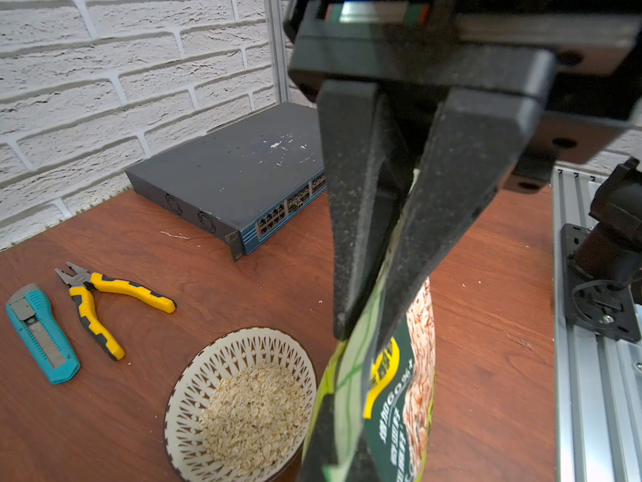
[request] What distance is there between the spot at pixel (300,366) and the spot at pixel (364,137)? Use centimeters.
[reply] 22.1
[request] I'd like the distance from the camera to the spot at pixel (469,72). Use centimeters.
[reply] 6.9
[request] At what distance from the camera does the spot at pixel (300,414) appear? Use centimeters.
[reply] 23.4
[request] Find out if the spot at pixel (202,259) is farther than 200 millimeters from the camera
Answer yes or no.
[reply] yes
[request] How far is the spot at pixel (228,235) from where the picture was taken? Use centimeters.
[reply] 37.7
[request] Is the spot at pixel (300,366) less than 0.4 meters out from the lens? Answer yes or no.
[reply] yes
